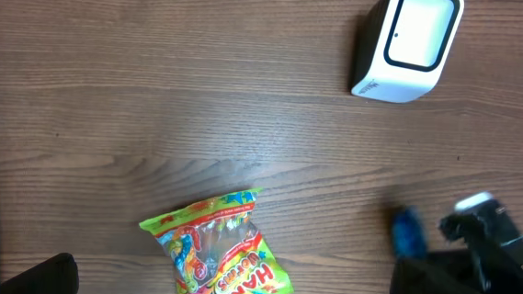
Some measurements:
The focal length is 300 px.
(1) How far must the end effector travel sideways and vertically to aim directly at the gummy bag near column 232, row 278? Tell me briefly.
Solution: About 0.2 cm to the right and 20.0 cm down.
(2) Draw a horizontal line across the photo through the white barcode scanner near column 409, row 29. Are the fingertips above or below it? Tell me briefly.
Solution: The fingertips appear below the white barcode scanner near column 409, row 29 in the photo.
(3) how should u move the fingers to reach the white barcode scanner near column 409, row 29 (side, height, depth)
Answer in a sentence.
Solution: The move is 20.6 cm to the right, 6.3 cm up and 30.4 cm forward.
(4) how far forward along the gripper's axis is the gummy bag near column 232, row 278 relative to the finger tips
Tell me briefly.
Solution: About 18.4 cm along the axis.
